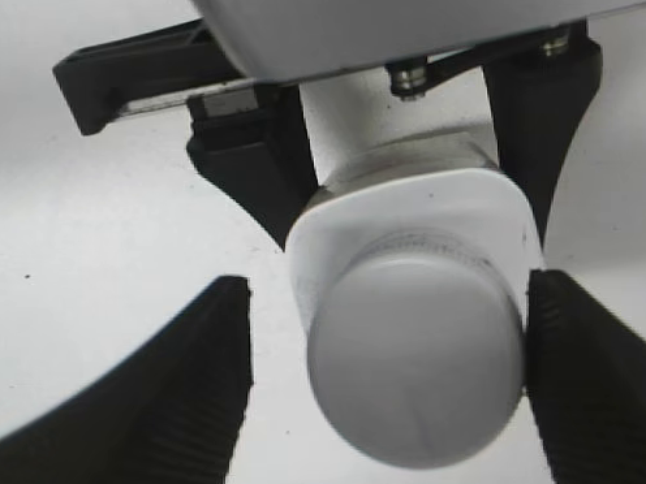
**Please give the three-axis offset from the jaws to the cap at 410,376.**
Right 0 cm, then down 0 cm, then back 1 cm

